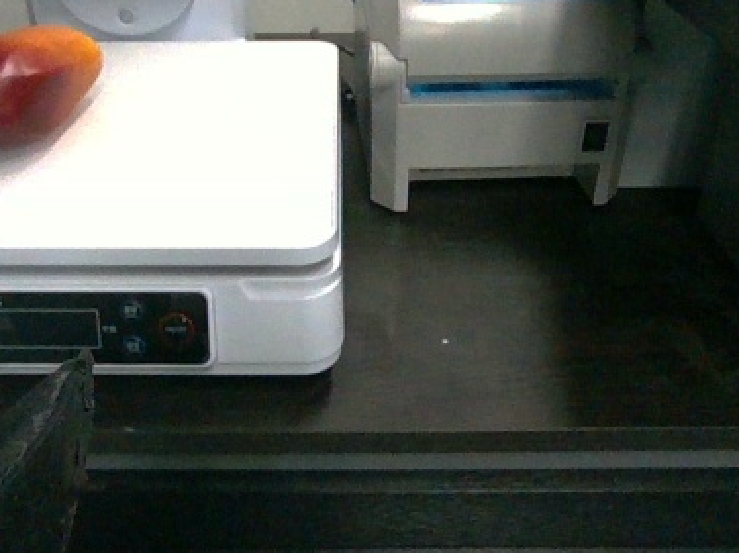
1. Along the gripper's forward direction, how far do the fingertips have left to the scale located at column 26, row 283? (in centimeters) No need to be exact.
22 centimeters
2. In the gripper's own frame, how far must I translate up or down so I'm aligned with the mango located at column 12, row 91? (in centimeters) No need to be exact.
9 centimeters down
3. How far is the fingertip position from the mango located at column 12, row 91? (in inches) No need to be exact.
15 inches
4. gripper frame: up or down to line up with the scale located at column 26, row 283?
down
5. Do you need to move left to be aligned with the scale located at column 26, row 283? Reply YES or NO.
YES
